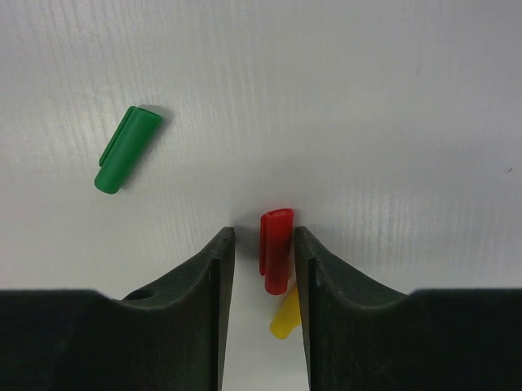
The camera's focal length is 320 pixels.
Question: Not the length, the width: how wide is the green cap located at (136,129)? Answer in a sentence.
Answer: The green cap located at (136,129) is roughly 15 millimeters across.

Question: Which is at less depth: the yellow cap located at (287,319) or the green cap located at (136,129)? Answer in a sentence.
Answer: Of the yellow cap located at (287,319) and the green cap located at (136,129), the one in front from the camera's view is the green cap.

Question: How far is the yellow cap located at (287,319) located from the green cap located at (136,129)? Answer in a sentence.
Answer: The distance from the yellow cap located at (287,319) to the green cap located at (136,129) is 111 millimeters.

